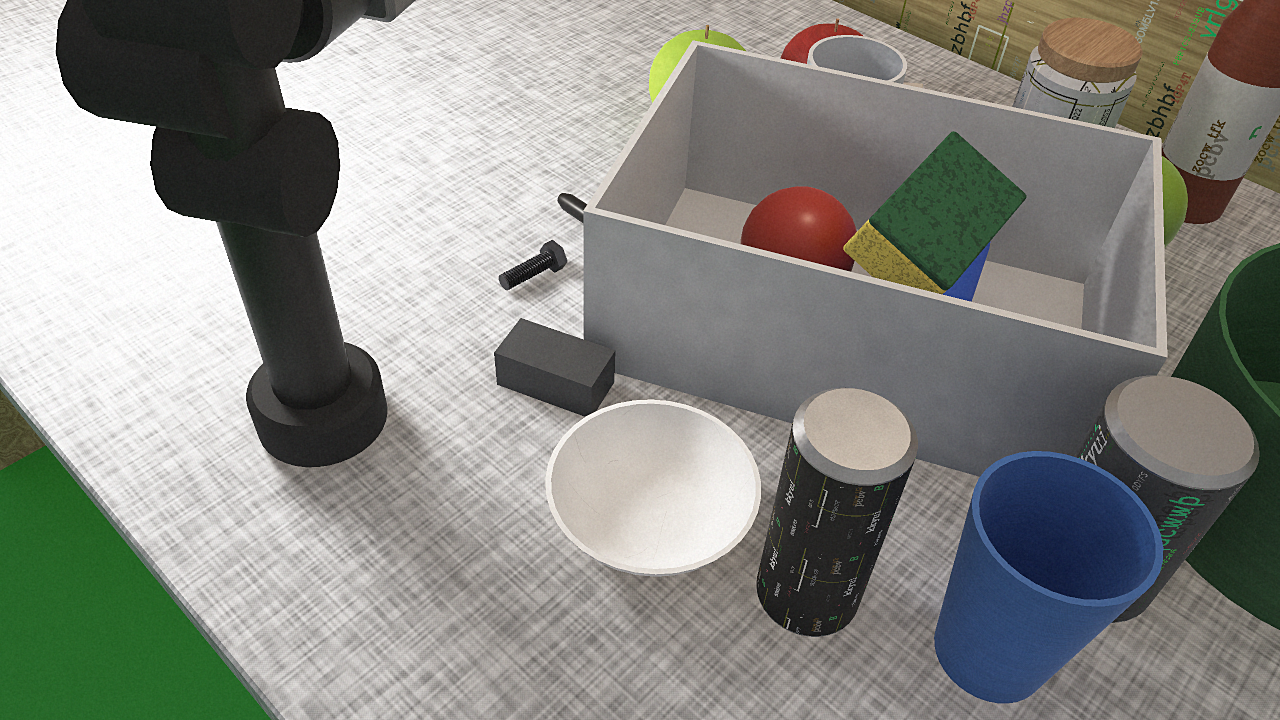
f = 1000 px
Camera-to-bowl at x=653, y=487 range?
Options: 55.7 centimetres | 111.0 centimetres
55.7 centimetres

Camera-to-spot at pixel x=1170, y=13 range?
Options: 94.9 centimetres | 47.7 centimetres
94.9 centimetres

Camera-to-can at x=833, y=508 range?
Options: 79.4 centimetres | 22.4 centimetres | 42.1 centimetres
42.1 centimetres

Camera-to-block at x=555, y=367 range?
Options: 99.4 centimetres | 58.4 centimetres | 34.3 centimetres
58.4 centimetres

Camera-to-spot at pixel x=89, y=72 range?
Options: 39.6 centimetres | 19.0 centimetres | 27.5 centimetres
39.6 centimetres

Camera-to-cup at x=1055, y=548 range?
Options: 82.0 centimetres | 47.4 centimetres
47.4 centimetres

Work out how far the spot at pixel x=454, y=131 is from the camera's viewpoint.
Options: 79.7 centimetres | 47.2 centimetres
79.7 centimetres

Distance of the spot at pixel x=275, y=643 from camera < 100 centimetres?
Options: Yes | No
Yes

